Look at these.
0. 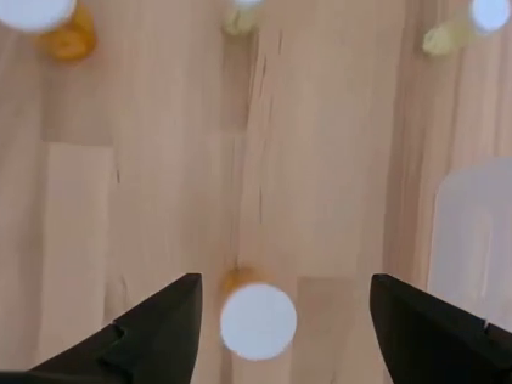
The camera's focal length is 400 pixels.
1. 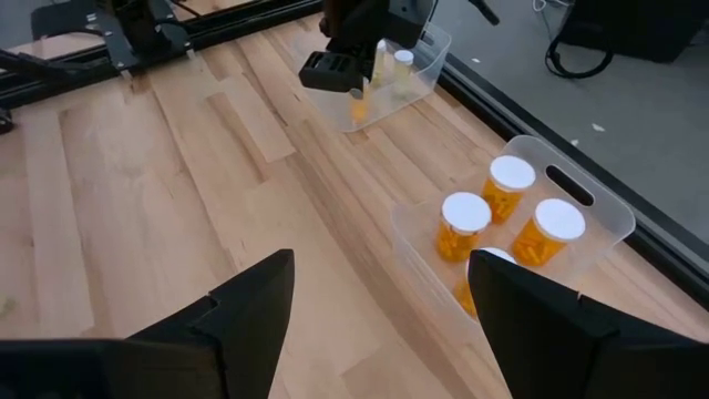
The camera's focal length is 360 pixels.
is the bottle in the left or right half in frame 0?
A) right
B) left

B

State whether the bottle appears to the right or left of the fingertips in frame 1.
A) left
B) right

B

